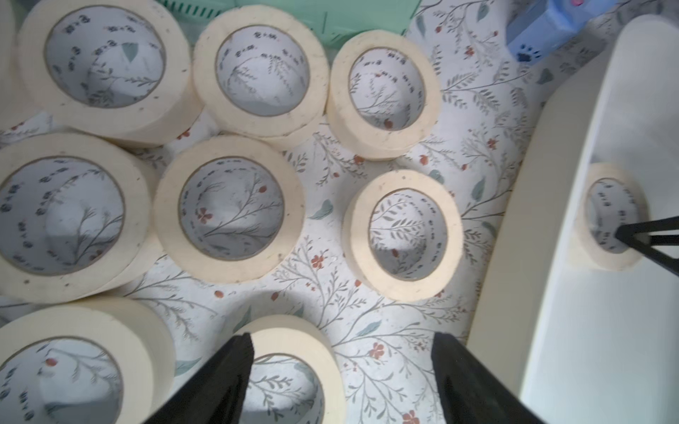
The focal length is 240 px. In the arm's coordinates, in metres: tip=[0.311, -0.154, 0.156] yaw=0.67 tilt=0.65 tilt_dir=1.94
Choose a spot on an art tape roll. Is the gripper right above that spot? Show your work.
Art tape roll: pixel (104, 55)
Spot straight below the gripper: (307, 289)
Offset right in the picture ≈ -0.187 m
Offset up in the picture ≈ 0.199 m
Picture right, in the arm's axes = (cos(yaw), sin(yaw)) = (cos(0.67), sin(0.67)) = (0.784, 0.621)
Picture up, in the arm's axes = (-sin(yaw), cos(yaw)) = (-0.621, 0.784)
Move = offset right × picture right + offset up × picture up = -0.187 × (0.784, 0.621) + 0.199 × (-0.621, 0.784) = (-0.270, 0.040) m
Target = tip + move = (0.311, -0.154) + (-0.270, 0.040) = (0.041, -0.114) m
Distance to move = √((-0.270)² + 0.040²) = 0.273 m
Lined up (within 0.02 m)? 0.273 ≥ 0.02, so no
